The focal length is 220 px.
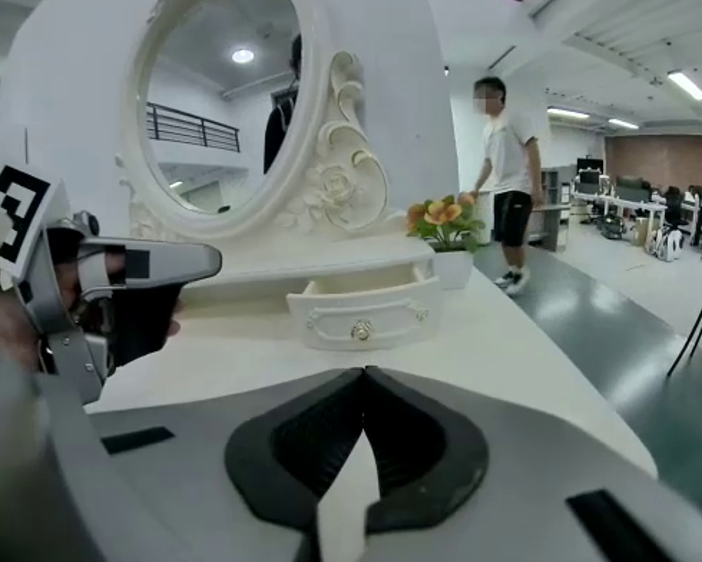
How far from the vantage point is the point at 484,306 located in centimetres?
27.4

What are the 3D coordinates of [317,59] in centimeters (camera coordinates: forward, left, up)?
(24.6, 6.2, 35.4)

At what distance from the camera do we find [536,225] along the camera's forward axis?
8.327 ft

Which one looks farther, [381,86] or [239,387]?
[381,86]

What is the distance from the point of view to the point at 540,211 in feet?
7.971

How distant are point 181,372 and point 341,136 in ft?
1.406

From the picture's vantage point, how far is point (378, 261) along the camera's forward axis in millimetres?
256

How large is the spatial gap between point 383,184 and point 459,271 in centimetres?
18.8

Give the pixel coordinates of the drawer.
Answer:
[361,306]

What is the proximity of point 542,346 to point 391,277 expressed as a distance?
19.6cm

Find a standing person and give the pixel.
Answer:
[507, 179]

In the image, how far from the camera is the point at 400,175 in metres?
0.358

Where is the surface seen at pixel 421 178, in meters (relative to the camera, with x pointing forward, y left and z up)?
(0.357, -0.130, 0.188)

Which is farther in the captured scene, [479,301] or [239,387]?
[479,301]

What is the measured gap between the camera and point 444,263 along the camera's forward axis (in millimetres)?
310

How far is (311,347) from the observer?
10.55 inches

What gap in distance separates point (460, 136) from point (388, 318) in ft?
10.266

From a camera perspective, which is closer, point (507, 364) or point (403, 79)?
point (507, 364)

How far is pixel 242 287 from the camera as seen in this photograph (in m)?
0.415
